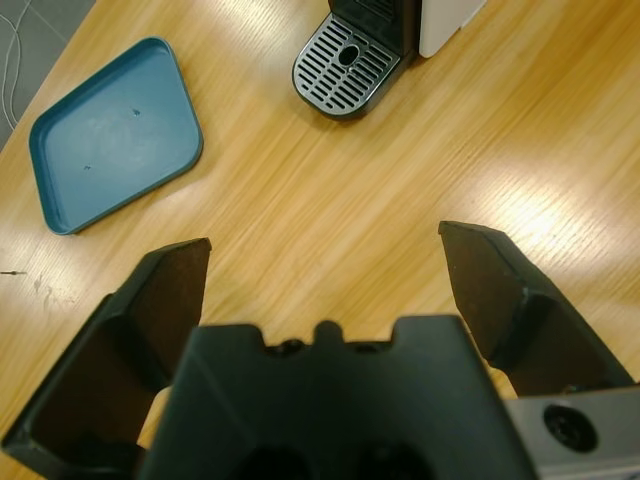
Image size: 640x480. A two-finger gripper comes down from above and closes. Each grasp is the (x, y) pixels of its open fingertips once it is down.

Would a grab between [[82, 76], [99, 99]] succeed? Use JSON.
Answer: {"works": true}

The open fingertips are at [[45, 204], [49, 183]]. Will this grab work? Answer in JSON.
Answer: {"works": false, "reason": "slips"}

